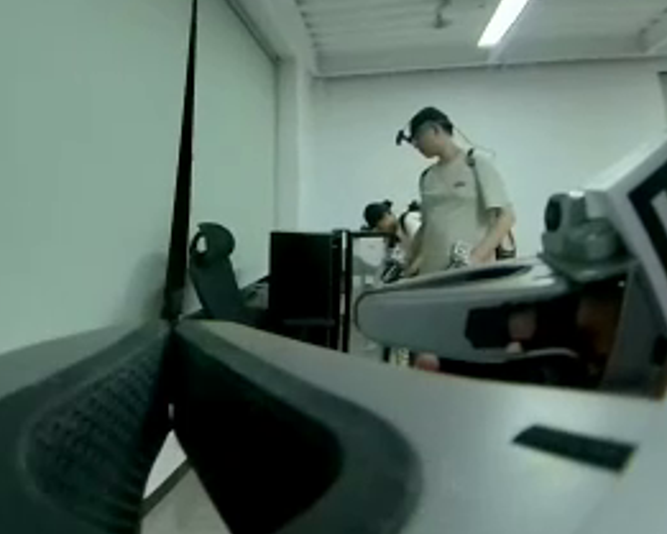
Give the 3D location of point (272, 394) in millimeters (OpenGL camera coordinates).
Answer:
(-11, -26, -81)

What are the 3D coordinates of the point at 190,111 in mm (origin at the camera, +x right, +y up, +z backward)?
(-662, 742, -1683)

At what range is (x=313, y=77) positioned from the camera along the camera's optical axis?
4071mm

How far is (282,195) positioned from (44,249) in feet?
8.472

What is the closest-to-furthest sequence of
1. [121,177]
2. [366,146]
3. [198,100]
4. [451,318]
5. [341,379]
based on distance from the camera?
[341,379] → [451,318] → [121,177] → [198,100] → [366,146]

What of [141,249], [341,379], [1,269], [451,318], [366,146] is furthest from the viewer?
[366,146]

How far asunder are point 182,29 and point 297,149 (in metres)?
1.871

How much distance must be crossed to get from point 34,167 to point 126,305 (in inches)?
28.59

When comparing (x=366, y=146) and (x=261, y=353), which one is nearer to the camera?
(x=261, y=353)

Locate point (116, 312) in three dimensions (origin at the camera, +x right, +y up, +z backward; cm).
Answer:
(-77.3, -21.6, -132.8)

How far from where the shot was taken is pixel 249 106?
8.480 feet

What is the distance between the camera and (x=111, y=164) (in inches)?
45.38

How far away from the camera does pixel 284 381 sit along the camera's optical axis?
3.36 inches

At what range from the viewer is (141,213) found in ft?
4.621

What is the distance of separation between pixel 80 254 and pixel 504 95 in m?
4.367

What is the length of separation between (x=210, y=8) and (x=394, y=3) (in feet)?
6.098

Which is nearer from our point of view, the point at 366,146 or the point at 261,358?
the point at 261,358

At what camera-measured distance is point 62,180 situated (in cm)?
92.1

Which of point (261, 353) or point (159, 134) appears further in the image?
point (159, 134)

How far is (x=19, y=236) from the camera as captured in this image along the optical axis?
0.791 meters

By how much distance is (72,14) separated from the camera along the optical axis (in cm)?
80.6

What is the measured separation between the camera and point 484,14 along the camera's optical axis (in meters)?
3.205

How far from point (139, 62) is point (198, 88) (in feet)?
1.754
